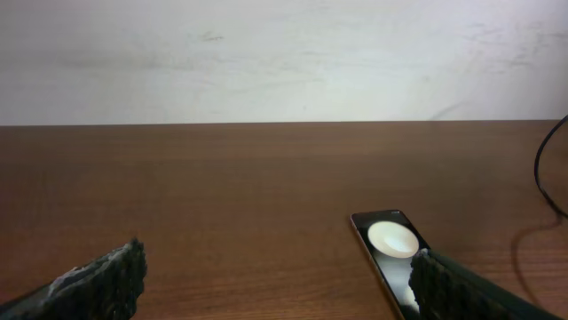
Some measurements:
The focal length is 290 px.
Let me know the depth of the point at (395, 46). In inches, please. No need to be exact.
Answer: 22 in
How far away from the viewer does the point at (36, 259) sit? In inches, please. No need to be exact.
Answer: 12 in
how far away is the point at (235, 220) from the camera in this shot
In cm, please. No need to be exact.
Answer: 36 cm
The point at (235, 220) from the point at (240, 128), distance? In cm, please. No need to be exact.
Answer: 27 cm
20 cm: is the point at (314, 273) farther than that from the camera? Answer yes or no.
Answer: yes
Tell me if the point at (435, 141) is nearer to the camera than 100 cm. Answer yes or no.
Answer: yes
